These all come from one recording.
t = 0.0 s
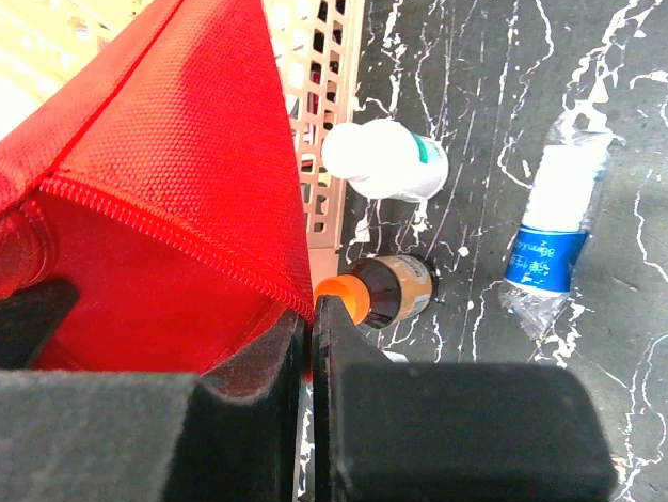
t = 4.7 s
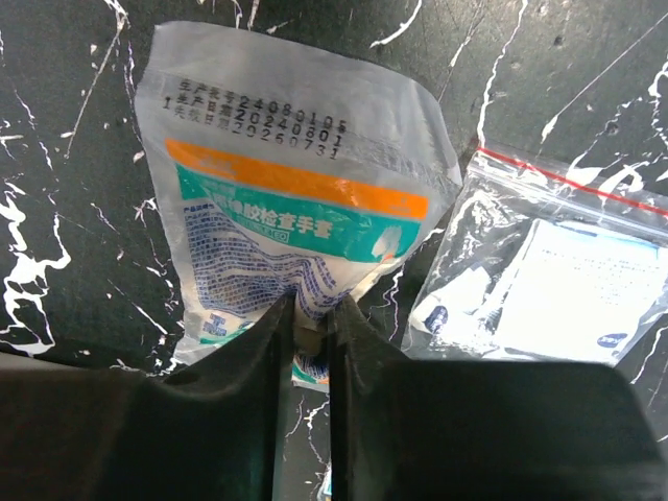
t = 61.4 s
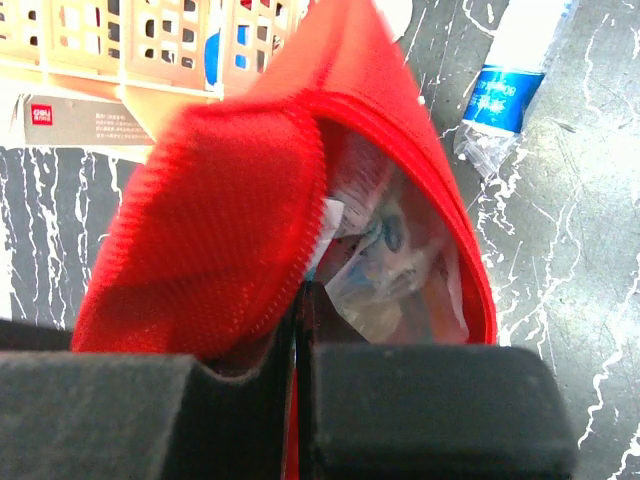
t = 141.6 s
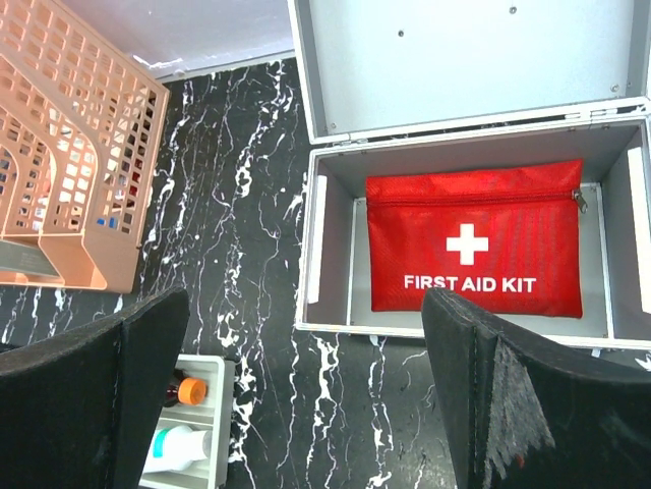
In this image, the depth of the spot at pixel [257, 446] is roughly 44 centimeters.
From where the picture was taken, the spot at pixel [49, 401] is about 7 centimeters away.
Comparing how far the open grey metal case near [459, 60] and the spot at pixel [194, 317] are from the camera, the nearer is the open grey metal case near [459, 60].
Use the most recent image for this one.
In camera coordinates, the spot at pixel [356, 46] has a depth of 35 centimeters.
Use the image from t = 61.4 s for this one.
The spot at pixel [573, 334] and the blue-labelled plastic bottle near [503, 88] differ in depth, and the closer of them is the blue-labelled plastic bottle near [503, 88].
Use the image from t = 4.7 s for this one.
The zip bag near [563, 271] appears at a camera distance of 14 centimeters.
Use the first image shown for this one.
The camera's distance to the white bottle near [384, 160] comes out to 22 centimeters.
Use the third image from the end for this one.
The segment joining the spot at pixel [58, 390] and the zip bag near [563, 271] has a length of 14 centimeters.
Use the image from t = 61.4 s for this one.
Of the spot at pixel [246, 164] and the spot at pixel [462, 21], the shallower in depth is the spot at pixel [246, 164].
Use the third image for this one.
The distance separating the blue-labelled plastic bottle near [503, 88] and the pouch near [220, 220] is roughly 22 centimeters.
